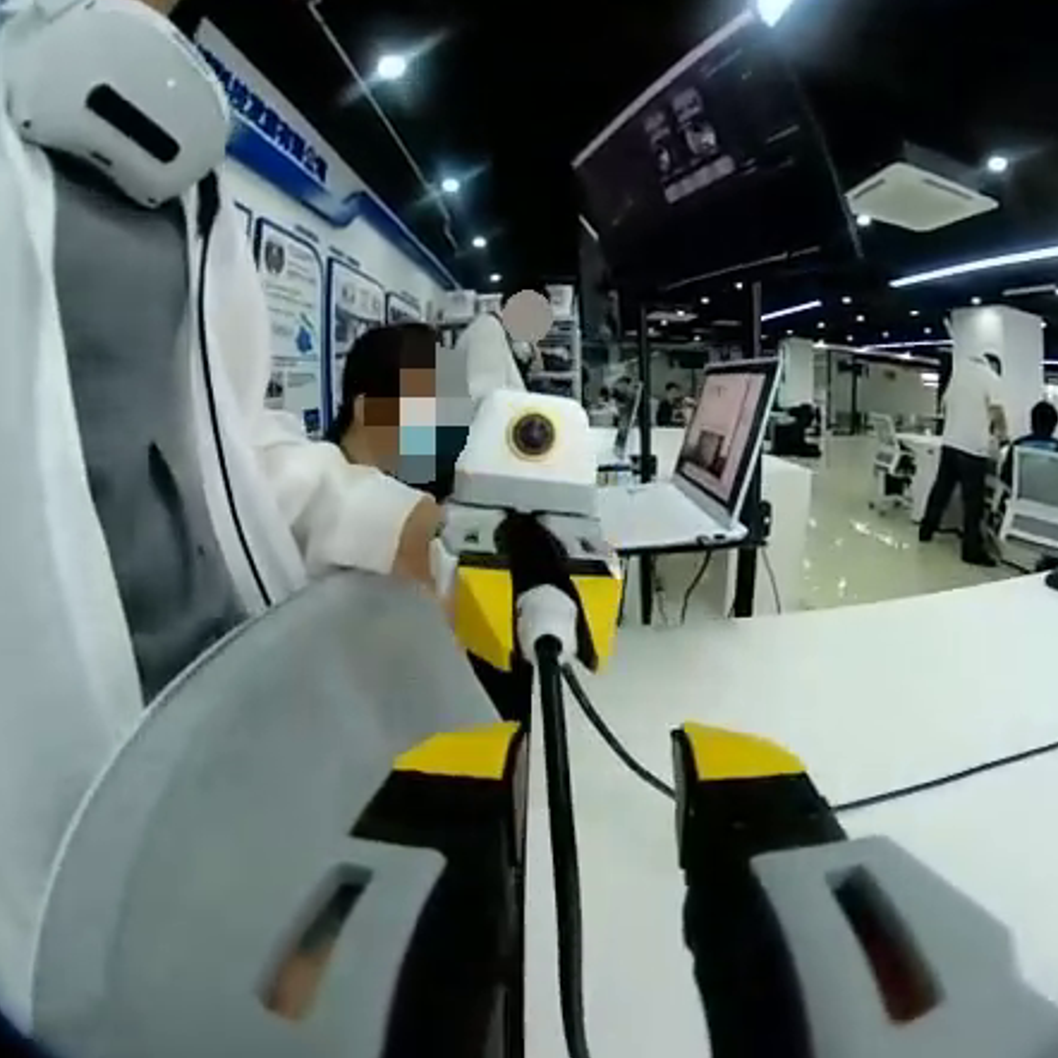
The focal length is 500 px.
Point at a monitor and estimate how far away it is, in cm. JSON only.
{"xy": [721, 441], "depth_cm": 77.4}
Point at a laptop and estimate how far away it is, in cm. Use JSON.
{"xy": [690, 508], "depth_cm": 80.2}
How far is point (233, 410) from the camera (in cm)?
26.6
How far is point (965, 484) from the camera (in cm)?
291.3
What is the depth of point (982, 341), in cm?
449.7
